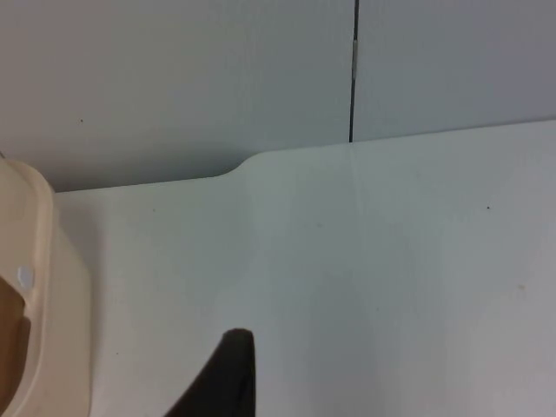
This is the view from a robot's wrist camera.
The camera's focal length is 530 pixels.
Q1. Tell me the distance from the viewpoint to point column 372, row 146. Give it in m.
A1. 0.621 metres

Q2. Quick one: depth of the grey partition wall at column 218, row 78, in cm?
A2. 51.7 centimetres

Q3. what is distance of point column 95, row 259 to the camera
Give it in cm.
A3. 57.0 centimetres

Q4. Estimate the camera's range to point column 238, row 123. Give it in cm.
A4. 58.1 centimetres

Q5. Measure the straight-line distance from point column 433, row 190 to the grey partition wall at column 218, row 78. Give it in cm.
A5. 25.7 centimetres

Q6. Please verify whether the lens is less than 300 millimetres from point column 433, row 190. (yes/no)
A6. no

